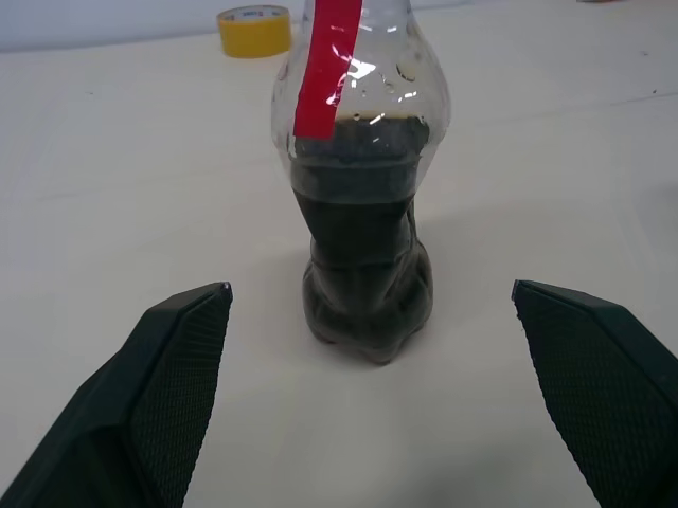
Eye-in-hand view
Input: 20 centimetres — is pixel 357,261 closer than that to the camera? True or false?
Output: true
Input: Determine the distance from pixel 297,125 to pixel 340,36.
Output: 2 centimetres
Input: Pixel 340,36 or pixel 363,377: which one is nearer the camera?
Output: pixel 340,36
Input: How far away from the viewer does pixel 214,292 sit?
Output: 9 centimetres
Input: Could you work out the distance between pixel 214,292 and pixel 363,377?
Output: 9 centimetres
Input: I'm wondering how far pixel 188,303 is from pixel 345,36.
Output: 6 centimetres
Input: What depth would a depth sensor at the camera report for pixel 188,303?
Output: 8 centimetres
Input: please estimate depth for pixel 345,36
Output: 8 centimetres
